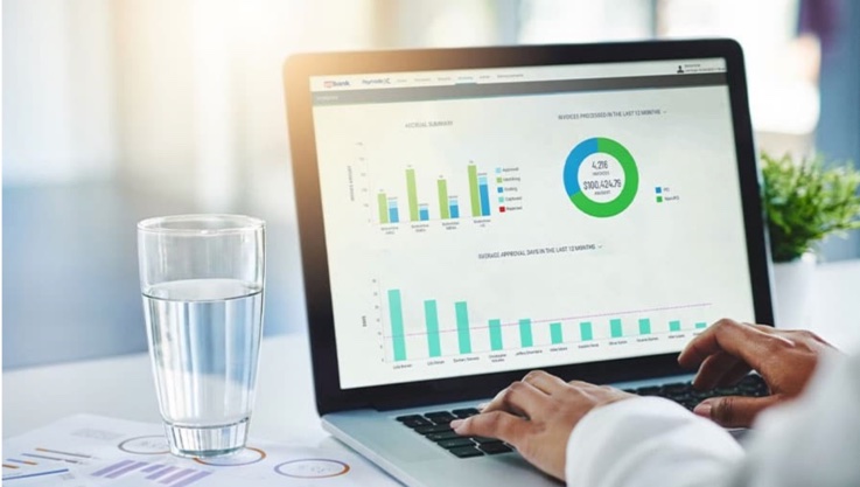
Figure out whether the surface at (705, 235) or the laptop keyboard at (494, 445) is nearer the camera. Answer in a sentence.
I'd say the laptop keyboard at (494, 445).
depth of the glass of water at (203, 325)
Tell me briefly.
1.11 meters.
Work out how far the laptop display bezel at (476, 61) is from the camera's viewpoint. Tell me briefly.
Maybe 1.27 meters.
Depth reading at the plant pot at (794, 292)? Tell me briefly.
1.39 meters.
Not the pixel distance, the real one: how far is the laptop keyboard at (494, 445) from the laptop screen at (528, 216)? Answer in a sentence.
It's about 0.22 meters.
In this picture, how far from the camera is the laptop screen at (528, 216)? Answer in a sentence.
I'd say 1.26 meters.
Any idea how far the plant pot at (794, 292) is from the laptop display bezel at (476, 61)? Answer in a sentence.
It comes to 0.33 meters.
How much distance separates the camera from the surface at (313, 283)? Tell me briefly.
1.21 meters, roughly.
